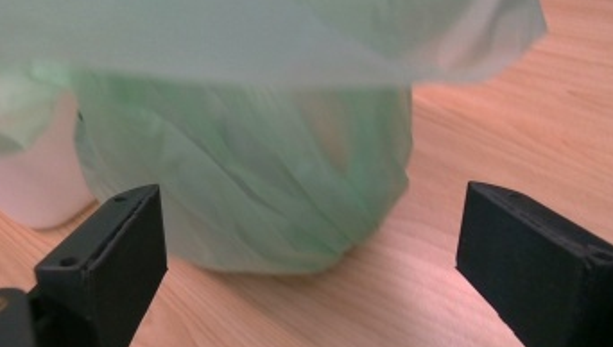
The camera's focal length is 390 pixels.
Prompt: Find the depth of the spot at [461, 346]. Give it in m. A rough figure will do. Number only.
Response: 0.18

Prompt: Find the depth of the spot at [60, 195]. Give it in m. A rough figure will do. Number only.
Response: 0.22

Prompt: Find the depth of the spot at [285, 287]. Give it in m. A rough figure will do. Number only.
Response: 0.20

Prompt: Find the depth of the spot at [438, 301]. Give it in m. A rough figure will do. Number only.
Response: 0.20

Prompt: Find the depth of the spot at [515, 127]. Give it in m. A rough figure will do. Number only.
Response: 0.27

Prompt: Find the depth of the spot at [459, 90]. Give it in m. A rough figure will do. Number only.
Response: 0.30

